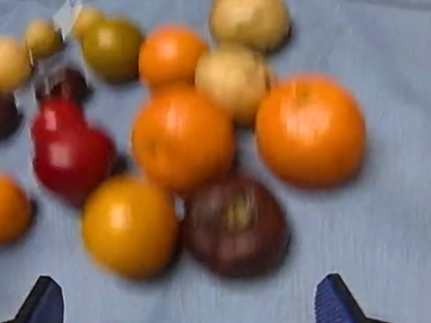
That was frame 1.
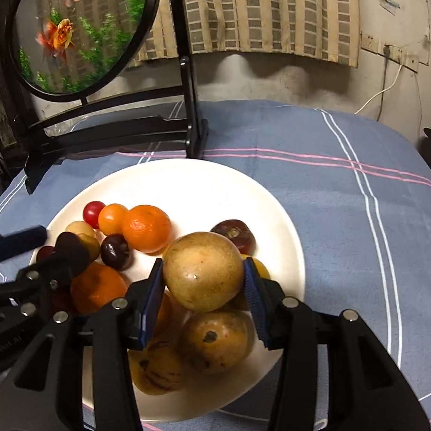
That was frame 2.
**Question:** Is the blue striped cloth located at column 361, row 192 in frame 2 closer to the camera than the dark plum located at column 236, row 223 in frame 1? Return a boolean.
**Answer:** false

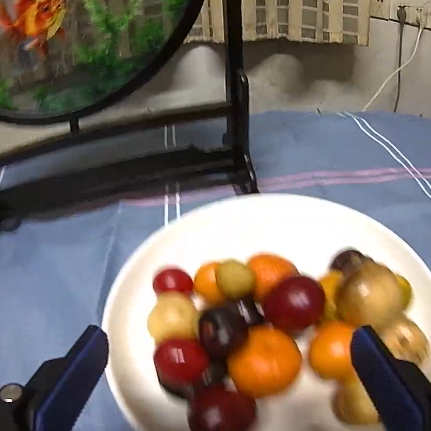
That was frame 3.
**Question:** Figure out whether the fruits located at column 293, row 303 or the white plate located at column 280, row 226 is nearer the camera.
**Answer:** fruits

